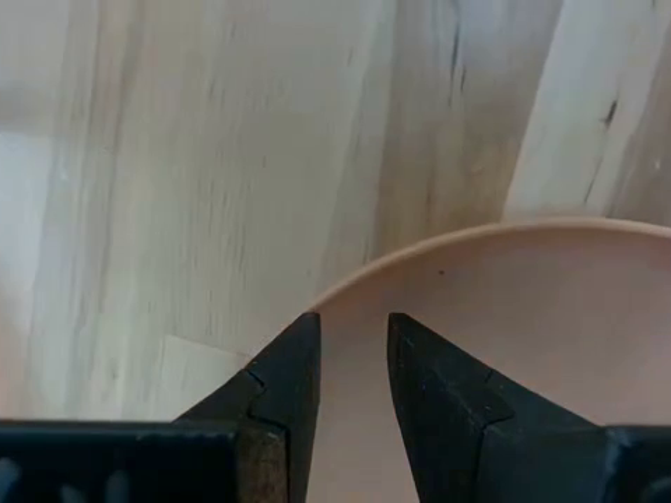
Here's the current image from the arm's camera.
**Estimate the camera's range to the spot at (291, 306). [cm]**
13.0 centimeters

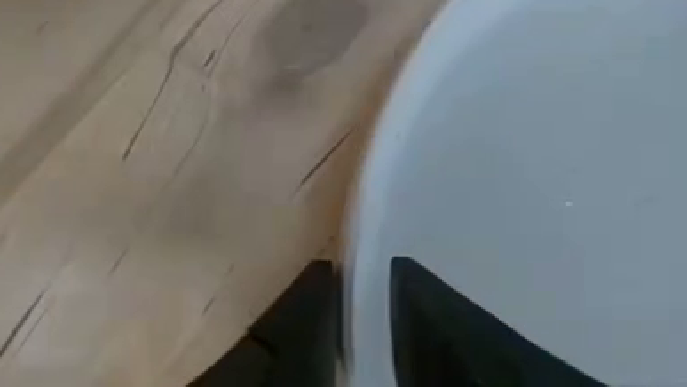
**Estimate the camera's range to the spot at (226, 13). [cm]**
12.0 centimeters

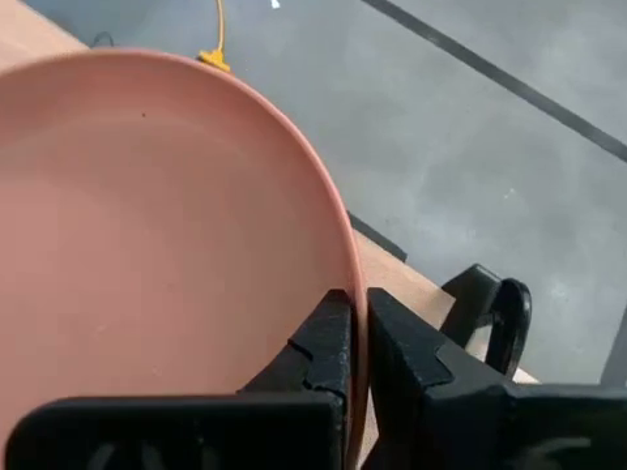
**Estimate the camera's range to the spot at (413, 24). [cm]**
163.1 centimeters

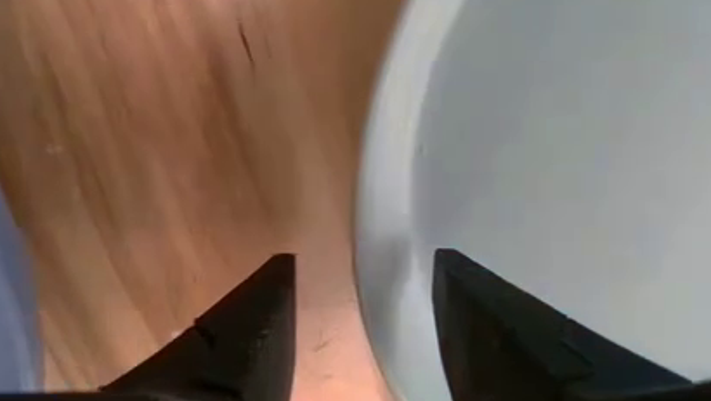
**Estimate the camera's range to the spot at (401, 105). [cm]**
9.8 centimeters

